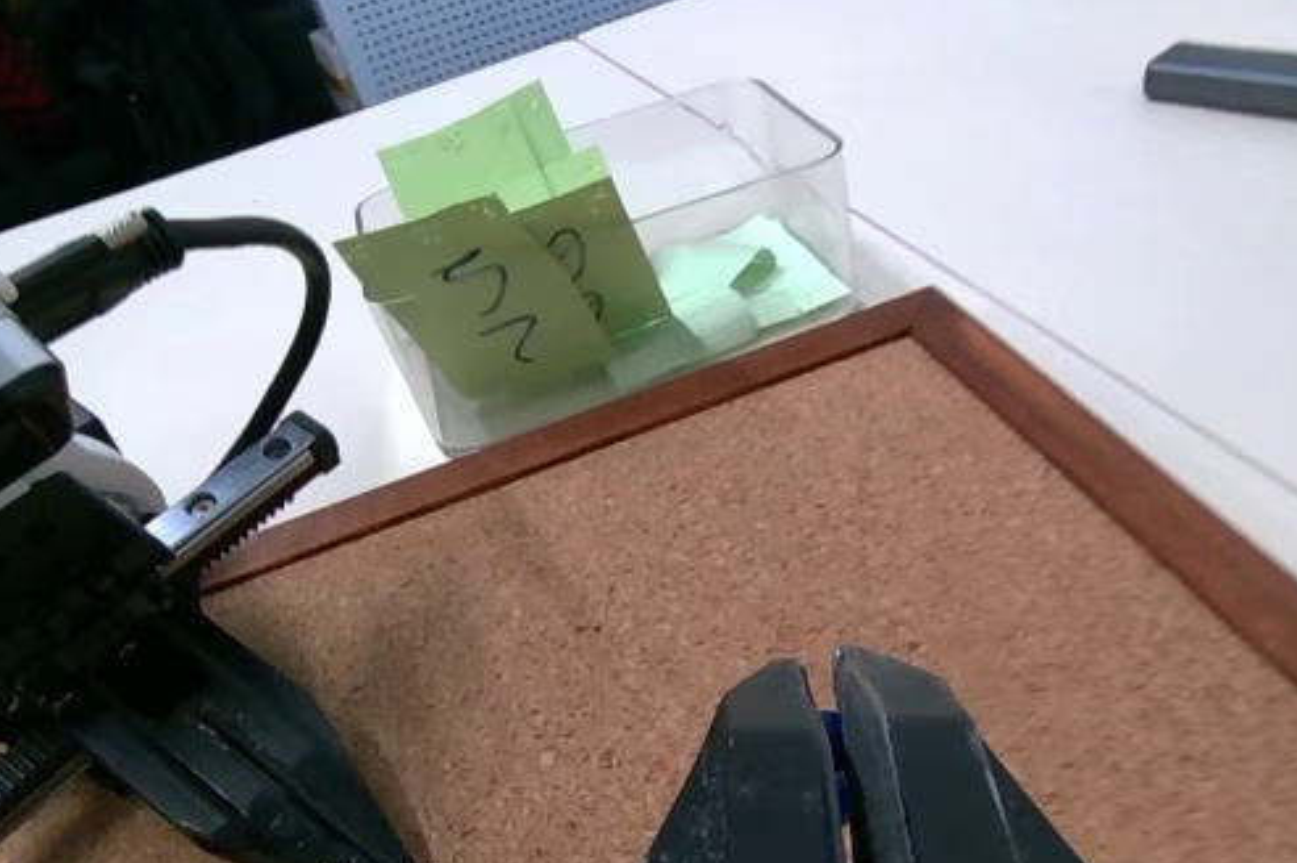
**Question:** I need the width of the green note @ column 464, row 280.
[A] 2.6 inches
[B] 0.6 inches
[C] 1.3 inches
**Answer:** A

